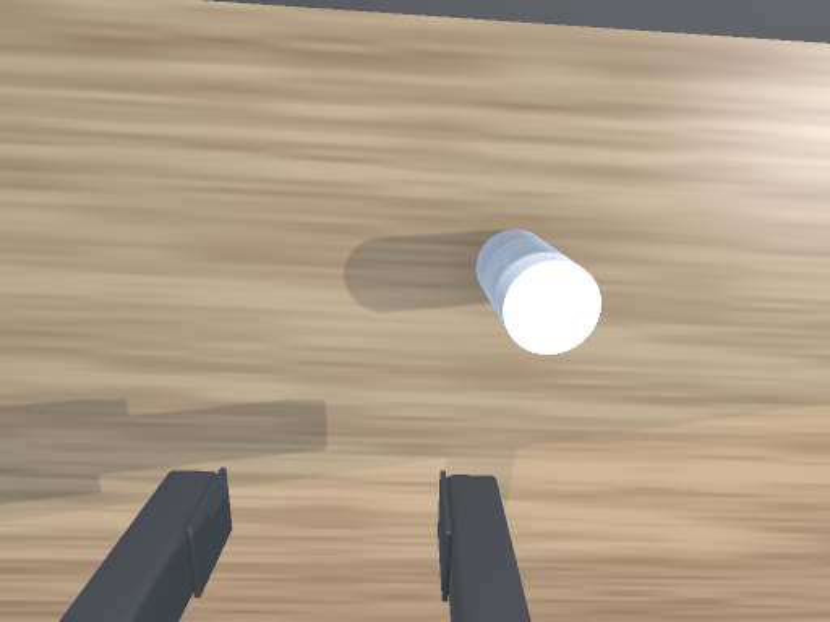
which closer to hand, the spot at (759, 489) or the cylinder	The cylinder
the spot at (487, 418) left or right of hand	Right
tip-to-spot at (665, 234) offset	Right by 96 mm, up by 58 mm, forward by 49 mm
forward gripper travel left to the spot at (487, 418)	48 mm
